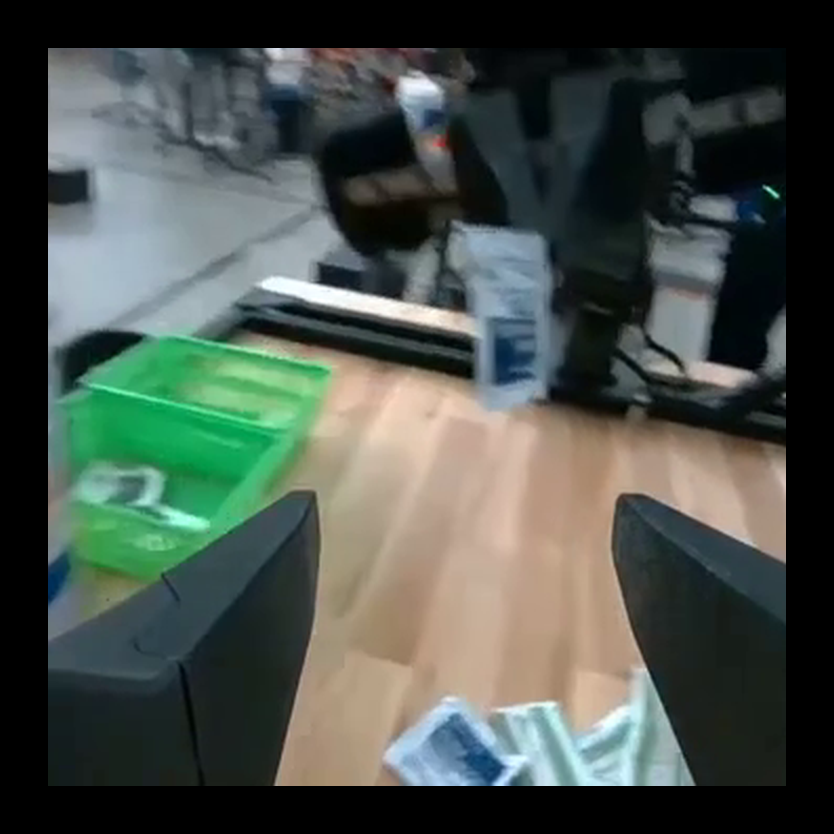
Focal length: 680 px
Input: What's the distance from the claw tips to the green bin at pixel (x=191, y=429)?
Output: 412 millimeters.
